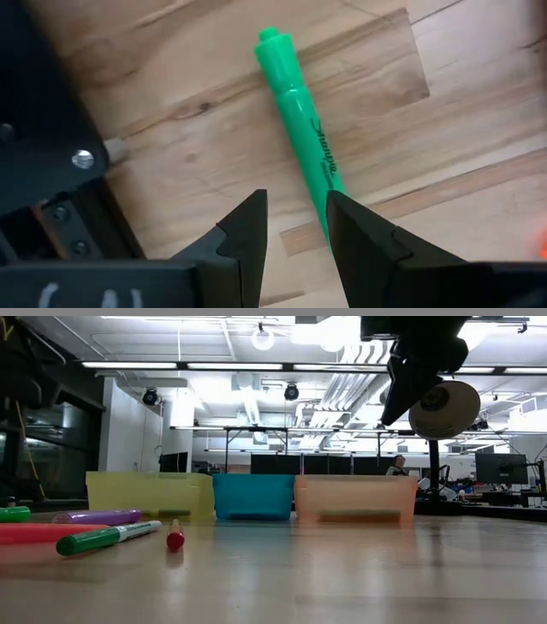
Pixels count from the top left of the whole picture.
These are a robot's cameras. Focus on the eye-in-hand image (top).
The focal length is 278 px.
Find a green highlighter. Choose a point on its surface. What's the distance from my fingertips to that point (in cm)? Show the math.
Where the fingertips would meet: pixel (301, 204), depth ≈ 11.0 cm
Green highlighter: pixel (298, 136), depth ≈ 13.3 cm
Ahead = object depth − fingertip depth = 13.3 − 11.0 = 2.3 cm
Right of the fingertips ≈ 0.1 cm
Down from the fingertips ≈ -2.9 cm
Total distance = √(ahead² + right² + down²) = √(2.3² + 0.1² + (-2.9)²) = 3.7 cm
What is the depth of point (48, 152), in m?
0.129
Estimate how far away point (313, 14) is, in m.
0.130
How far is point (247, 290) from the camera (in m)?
0.068
